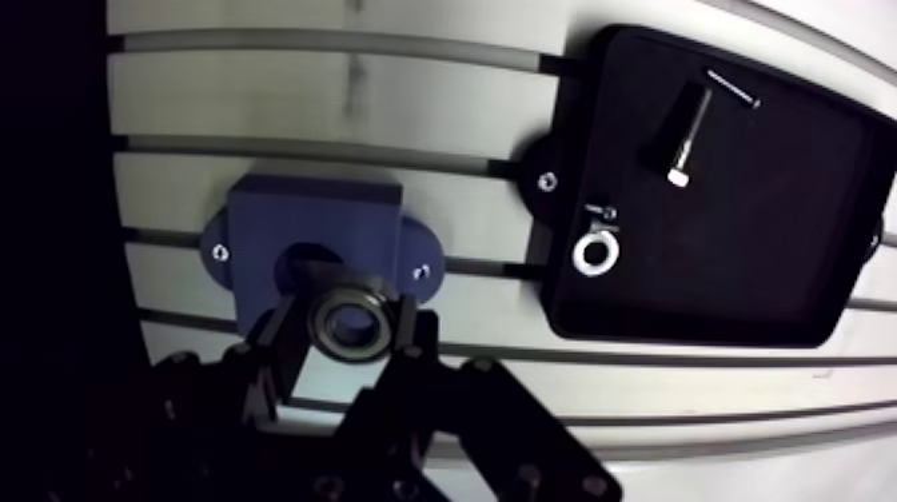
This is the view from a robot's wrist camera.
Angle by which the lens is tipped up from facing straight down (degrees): 26
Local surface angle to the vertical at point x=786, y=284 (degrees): 89
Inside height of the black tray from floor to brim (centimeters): 1.6
